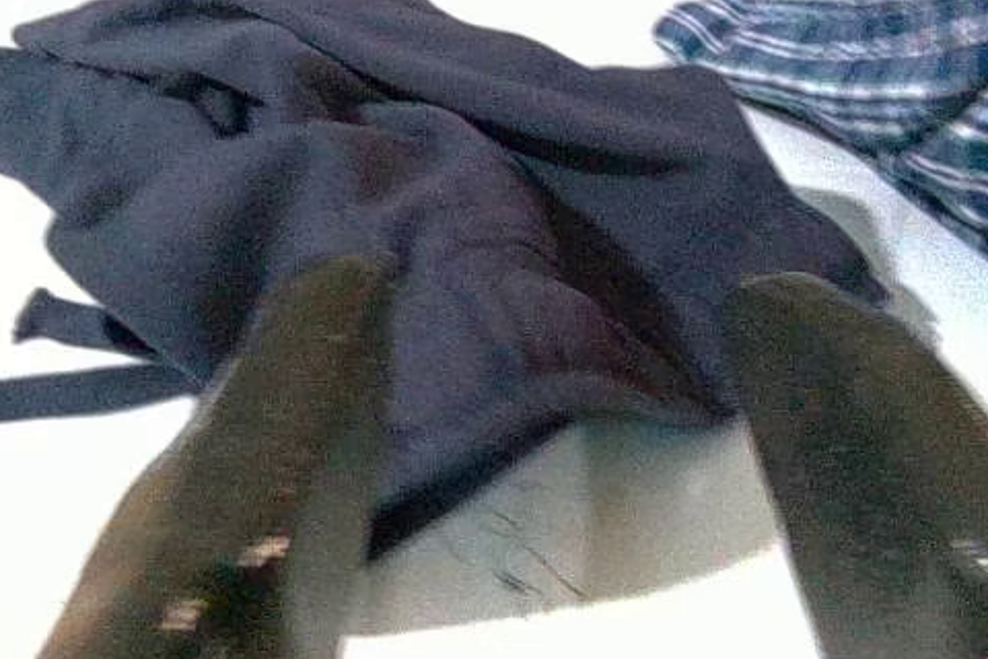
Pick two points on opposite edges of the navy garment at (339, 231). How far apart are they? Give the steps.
Real span: about 21.8 cm
Opposite edges: (29, 335), (730, 101)
Apparent span = sqrt((730 - 29)^2 + (335 - 101)^2) = 739 px
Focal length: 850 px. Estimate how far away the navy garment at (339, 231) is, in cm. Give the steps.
Depth = focal length * real span / apparent span = 850 * 21.8 / 739 = 25.1 cm
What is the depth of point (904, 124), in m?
0.265
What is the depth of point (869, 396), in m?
0.071
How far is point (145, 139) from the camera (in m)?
0.274
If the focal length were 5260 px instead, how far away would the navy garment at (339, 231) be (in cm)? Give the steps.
Depth = focal length * real span / apparent span = 5260 * 21.8 / 739 = 155.2 cm
